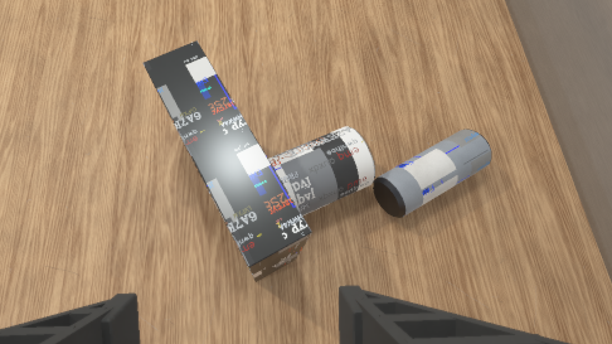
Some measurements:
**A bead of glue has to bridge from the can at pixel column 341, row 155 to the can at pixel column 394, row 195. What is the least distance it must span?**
0.5 centimeters.

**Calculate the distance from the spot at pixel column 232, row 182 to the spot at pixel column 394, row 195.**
19.5 centimeters.

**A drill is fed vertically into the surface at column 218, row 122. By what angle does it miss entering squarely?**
0 degrees.

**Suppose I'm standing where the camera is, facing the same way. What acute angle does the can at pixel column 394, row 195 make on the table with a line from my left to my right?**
32 degrees.

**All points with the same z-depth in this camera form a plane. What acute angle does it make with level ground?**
23 degrees.

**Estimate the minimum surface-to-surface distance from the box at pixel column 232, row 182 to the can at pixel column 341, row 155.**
0.9 centimeters.

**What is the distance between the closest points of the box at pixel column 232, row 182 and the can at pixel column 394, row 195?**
12.1 centimeters.

